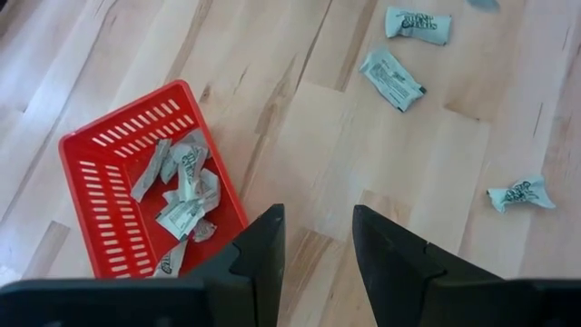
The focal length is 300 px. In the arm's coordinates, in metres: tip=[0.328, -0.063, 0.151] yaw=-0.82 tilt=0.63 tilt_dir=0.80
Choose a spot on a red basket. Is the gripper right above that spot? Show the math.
Red basket: at (107, 150)
Going straight down, the gripper lands at: (311, 236)
Gap right in the picture ≈ -0.177 m
Gap up in the picture ≈ 0.072 m
Picture right, in the arm's axes = (cos(yaw), sin(yaw)) = (cos(-0.82), sin(-0.82)) = (0.682, -0.731)
Picture up, in the arm's axes = (-sin(yaw), cos(yaw)) = (0.731, 0.682)
Move = gap right × picture right + gap up × picture up = -0.177 × (0.682, -0.731) + 0.072 × (0.731, 0.682) = (-0.068, 0.178) m
New position = tip + move = (0.328, -0.063) + (-0.068, 0.178) = (0.260, 0.115) m
Length of the move = √((-0.068)² + 0.178²) = 0.191 m
Lined up (within 0.02 m)? 0.191 ≥ 0.02, so no
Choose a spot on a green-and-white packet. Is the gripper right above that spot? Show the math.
Green-and-white packet: at (382, 68)
Going straight down, the gripper lands at: (311, 236)
Gap right in the picture ≈ 0.068 m
Gap up in the picture ≈ 0.150 m
Picture right, in the arm's axes = (cos(yaw), sin(yaw)) = (cos(-0.82), sin(-0.82)) = (0.682, -0.731)
Picture up, in the arm's axes = (-sin(yaw), cos(yaw)) = (0.731, 0.682)
Move = gap right × picture right + gap up × picture up = 0.068 × (0.682, -0.731) + 0.150 × (0.731, 0.682) = (0.156, 0.053) m
New position = tip + move = (0.328, -0.063) + (0.156, 0.053) = (0.484, -0.010) m
Length of the move = √(0.156² + 0.053²) = 0.165 m
Lined up (within 0.02 m)? 0.165 ≥ 0.02, so no
